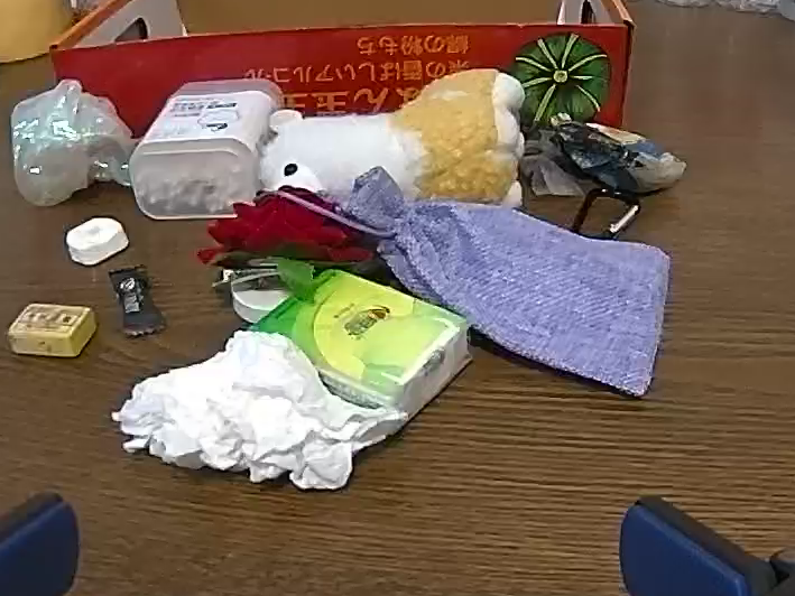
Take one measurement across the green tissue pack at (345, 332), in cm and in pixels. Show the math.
Real size: about 6.8 cm
Opposite edges: (279, 305), (452, 377)
Size in pixels = sqrt((452 - 279)^2 + (377 - 305)^2) = 187 px
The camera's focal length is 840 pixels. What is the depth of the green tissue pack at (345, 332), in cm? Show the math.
Distance from the camera = focal length * real size / size in pixels = 840 * 6.8 / 187 = 30.5 cm
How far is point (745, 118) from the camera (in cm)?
47.9
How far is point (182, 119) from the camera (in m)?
0.411
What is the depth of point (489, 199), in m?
0.360
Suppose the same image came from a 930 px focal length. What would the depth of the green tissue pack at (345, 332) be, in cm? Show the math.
Distance from the camera = focal length * real size / size in pixels = 930 * 6.8 / 187 = 33.8 cm
